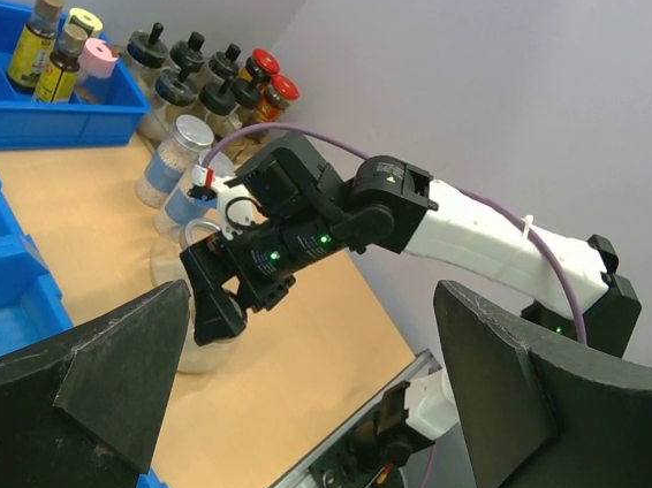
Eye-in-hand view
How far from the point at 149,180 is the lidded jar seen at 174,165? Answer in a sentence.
From the lidded jar seen at 174,165 to the point at 149,180 it is 6.0 centimeters.
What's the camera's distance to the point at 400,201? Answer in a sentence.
Along the camera's viewing axis, the point at 400,201 is 36.4 centimeters out.
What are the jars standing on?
They are standing on a flat, light tan tabletop.
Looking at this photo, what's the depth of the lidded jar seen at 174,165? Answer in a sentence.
The camera's distance to the lidded jar seen at 174,165 comes out to 62.2 centimeters.
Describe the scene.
A white and black robot arm with a purple cable reaches over a light tan table, with its gripper at a clear container. Jars and bottles with black, red and silvery lids stand towards the back, and blue bins sit on the left, one holding small bottles with yellow labels. Two dark gripper fingers frame the bottom of the view, and a plain grey wall is behind.
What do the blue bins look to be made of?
They look to be made of plastic.
